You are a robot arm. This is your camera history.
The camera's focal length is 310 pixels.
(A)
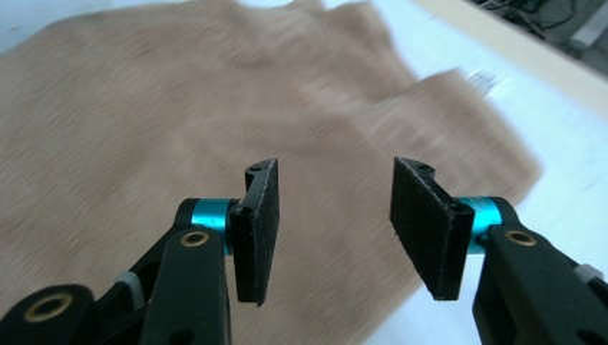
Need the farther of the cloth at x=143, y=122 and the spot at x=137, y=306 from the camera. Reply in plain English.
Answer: I'd go with the cloth at x=143, y=122.
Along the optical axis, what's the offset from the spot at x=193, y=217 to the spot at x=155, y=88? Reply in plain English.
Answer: About 19.2 cm further away.
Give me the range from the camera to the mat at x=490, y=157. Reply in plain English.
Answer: About 22.1 cm.
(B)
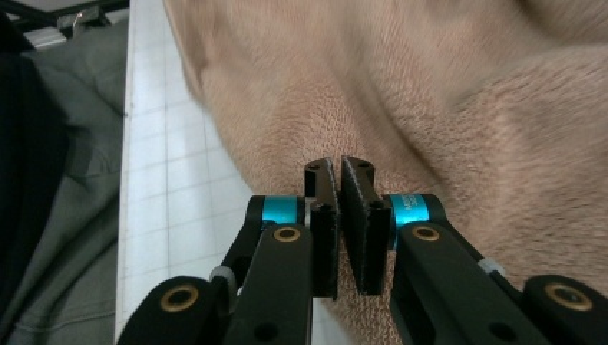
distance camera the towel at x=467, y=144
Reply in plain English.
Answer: Approximately 13.0 cm.
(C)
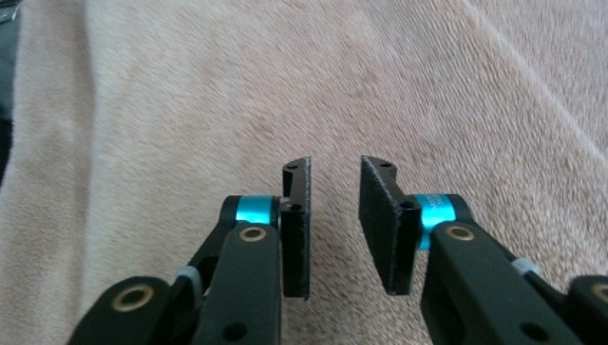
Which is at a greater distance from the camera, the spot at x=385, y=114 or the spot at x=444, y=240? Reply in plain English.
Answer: the spot at x=385, y=114
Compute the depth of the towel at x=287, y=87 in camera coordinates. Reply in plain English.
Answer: Somewhere near 19.9 cm.
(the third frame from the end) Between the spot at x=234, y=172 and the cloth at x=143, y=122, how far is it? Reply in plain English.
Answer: Close to 9.3 cm.
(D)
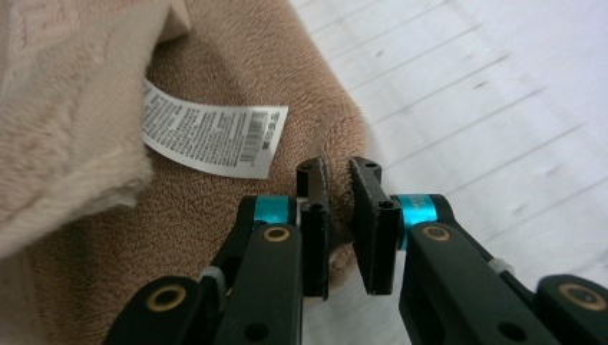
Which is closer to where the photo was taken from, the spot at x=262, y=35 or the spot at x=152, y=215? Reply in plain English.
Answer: That would be the spot at x=152, y=215.
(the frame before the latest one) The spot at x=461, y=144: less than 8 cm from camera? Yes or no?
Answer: no
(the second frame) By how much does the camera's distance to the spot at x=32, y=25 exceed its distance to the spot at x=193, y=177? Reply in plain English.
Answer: Estimated 96.5 cm.
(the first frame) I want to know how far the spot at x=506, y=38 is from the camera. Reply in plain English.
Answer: Maybe 30.9 cm.
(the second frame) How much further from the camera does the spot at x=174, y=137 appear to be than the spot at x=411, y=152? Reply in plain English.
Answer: Around 3.9 cm, I think.
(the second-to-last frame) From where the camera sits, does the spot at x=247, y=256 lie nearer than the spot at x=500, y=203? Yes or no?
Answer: yes
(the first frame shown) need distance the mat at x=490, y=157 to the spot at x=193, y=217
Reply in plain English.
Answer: The distance is about 21.6 cm.
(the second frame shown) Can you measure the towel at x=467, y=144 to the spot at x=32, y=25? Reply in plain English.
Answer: About 155.1 cm, straight-line.
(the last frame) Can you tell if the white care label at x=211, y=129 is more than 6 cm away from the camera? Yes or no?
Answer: yes
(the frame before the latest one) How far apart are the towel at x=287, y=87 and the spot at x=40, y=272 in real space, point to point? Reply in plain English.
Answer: My estimate is 19.3 cm.
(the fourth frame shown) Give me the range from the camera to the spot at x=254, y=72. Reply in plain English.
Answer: Approximately 12.4 cm.
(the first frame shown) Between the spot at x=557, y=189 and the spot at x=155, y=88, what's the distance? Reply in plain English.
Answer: Around 32.5 cm.
